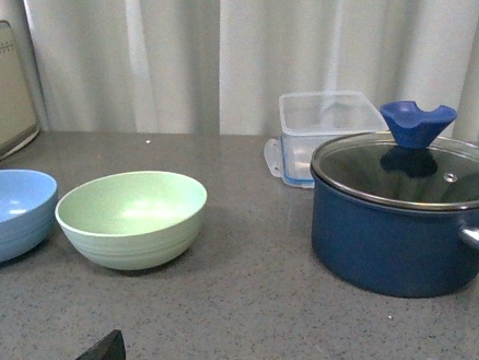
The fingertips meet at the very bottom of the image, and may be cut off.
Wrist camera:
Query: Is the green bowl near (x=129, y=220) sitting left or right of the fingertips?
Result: left
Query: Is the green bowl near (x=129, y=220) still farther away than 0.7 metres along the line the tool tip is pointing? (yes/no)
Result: no
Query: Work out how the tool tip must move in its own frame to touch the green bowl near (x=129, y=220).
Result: 0.141 metres left, then 0.130 metres down, then 0.318 metres forward
